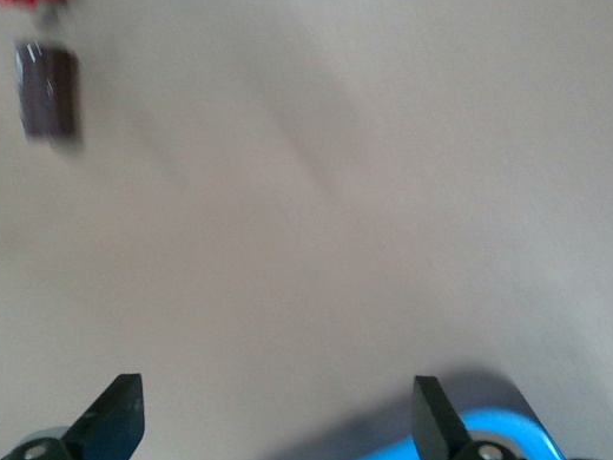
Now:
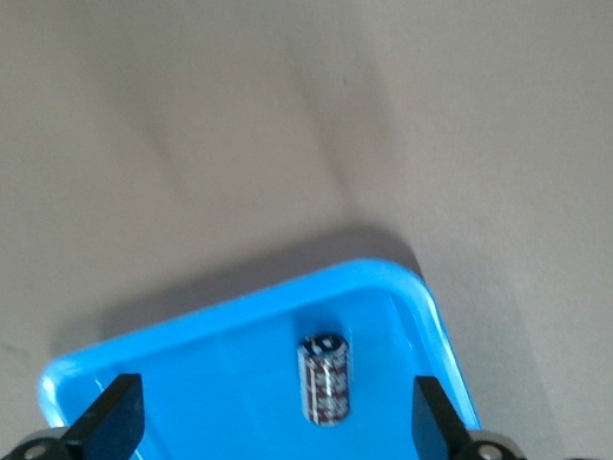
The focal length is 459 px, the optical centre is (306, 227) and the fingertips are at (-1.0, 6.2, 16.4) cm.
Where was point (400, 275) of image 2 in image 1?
[514, 421]
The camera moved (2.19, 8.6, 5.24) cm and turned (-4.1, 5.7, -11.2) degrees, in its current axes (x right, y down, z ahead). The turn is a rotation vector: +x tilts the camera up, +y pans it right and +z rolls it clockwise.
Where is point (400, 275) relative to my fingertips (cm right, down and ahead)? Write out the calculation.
Same point in image 1: (514, 421)
Lens distortion: small
Without the rotation = (514, 421) rotated by (4.1, -5.7, 11.2) degrees = (421, 407)
Shift in y = 407 − 275 = 132 px
Pixels from centre = 407 − 227 = 180 px
Depth = (focal length × move down − pixels from centre × move ahead) ÷ shift = (459 × 8.6 − 180 × 5.24) ÷ 132 = (3947.4 − 943.2) ÷ 132 = 3004.2 ÷ 132 = 22.8 cm
Right of the camera = (x − centre x) × depth ÷ focal length = (400 − 306) × 22.8 ÷ 459 = 4.7 cm
Down from the camera = (y − centre y) × depth ÷ focal length = (275 − 227) × 22.8 ÷ 459 = 2.4 cm
From the fingertips = (right, down, depth) − fingertips = (4.7, 2.4, 22.8) − (-1.0, 6.2, 16.4) = (5.7, -3.8, 6.4) cm
Is that point where the fingertips would close? no
